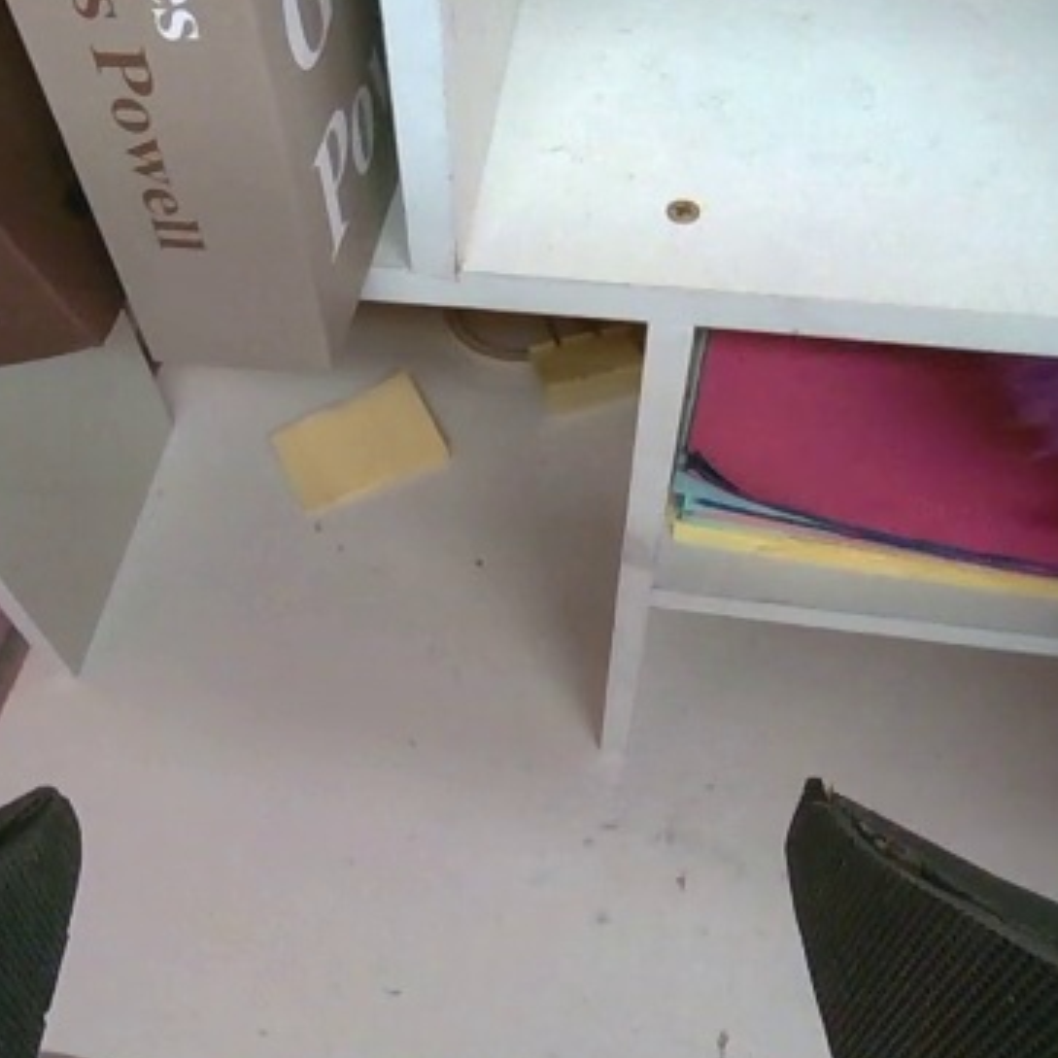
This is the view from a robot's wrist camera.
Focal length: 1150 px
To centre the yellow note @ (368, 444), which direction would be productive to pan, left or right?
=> left
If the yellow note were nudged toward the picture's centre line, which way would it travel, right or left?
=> right
